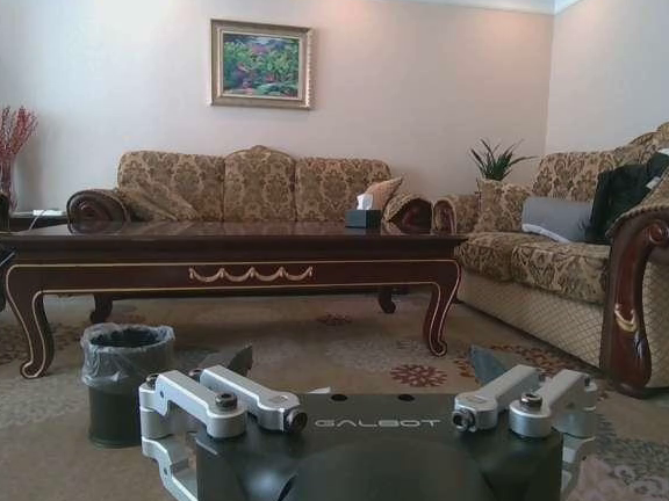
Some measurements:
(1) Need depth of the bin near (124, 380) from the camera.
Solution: Roughly 1.15 m.
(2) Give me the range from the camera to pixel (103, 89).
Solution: Roughly 3.42 m.
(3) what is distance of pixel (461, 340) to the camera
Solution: Roughly 2.08 m.
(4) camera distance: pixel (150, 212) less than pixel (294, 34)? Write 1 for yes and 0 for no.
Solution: 1
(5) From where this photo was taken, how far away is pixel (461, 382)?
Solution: Roughly 1.61 m.
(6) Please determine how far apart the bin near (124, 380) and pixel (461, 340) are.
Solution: Roughly 1.46 m.
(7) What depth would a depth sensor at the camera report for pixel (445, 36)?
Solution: Roughly 3.85 m.
